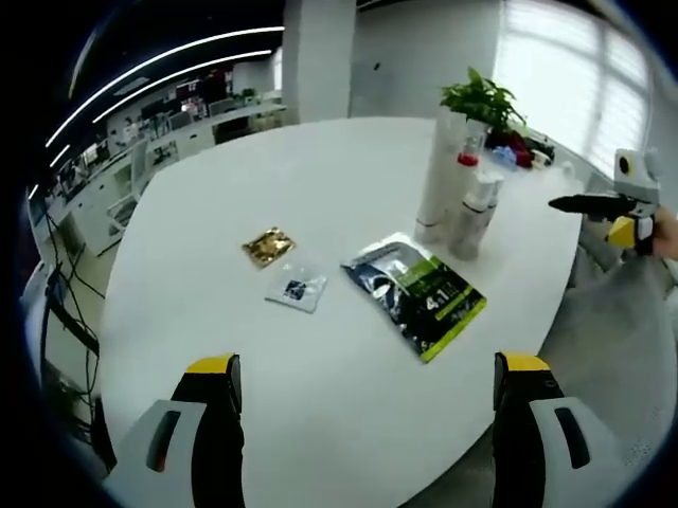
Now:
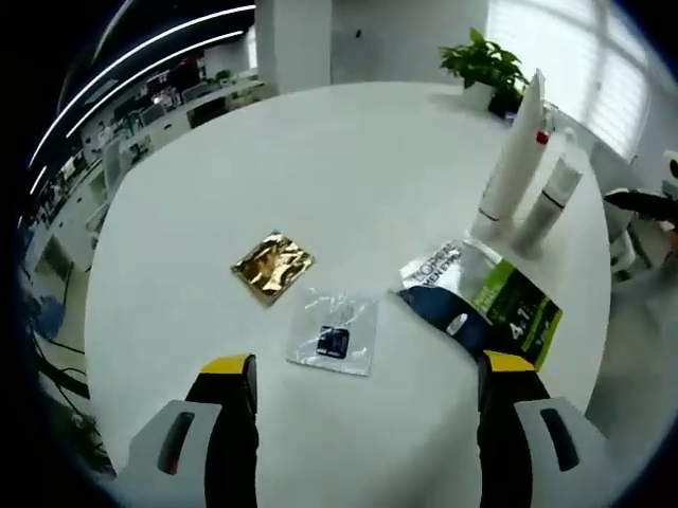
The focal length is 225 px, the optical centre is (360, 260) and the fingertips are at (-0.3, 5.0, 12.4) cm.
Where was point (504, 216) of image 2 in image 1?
[437, 223]
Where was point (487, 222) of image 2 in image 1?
[422, 228]
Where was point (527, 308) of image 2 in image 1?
[447, 291]
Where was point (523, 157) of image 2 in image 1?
[441, 175]
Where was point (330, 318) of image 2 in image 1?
[297, 277]
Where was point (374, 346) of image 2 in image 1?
[320, 296]
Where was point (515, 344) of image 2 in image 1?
[429, 313]
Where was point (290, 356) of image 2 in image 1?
[267, 295]
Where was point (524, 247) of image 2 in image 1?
[457, 248]
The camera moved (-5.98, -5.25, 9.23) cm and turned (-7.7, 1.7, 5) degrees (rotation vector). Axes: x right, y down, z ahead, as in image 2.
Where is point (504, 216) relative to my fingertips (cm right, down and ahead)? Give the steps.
In image 1: (437, 223)
Lens distortion: too large to triangulate
Estimated depth: about 19.6 cm
Right of the camera: about 15.0 cm
Down from the camera: about -4.6 cm
Offset = (right, down, depth) - fingertips = (15.0, -4.6, 19.6) - (-0.3, 5.0, 12.4) = (15.3, -9.6, 7.2) cm
Would the fingertips close on that exact spot? no
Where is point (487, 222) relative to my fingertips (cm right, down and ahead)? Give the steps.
In image 1: (422, 228)
Lens distortion: too large to triangulate
Estimated depth: about 20.2 cm
Right of the camera: about 13.1 cm
Down from the camera: about -3.9 cm
Offset = (right, down, depth) - fingertips = (13.1, -3.9, 20.2) - (-0.3, 5.0, 12.4) = (13.4, -8.9, 7.8) cm
Would the fingertips close on that exact spot? no
